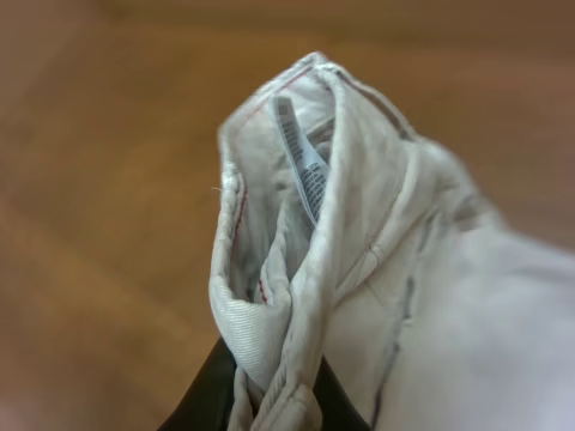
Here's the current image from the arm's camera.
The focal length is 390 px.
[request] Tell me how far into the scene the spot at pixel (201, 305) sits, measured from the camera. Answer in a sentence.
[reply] Relative to the camera, the spot at pixel (201, 305) sits at a depth of 36.9 centimeters.
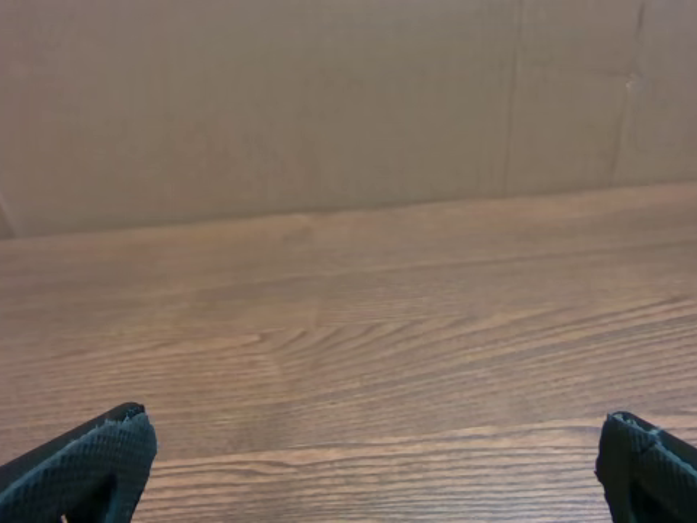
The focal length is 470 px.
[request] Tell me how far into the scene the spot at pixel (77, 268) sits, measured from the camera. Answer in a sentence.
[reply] Relative to the camera, the spot at pixel (77, 268) sits at a depth of 54.1 centimeters.
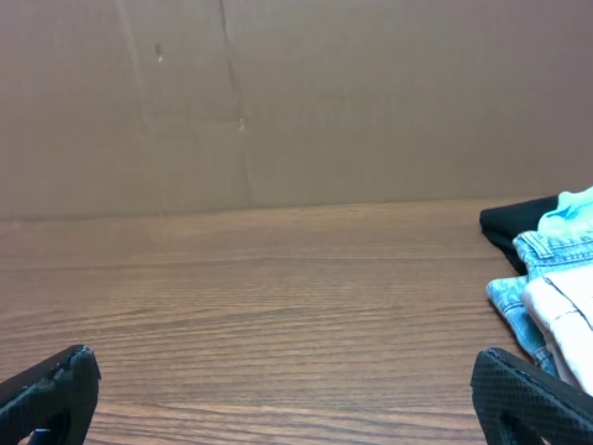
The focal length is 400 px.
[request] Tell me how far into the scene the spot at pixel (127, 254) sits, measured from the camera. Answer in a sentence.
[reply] Relative to the camera, the spot at pixel (127, 254) sits at a depth of 54.6 centimeters.
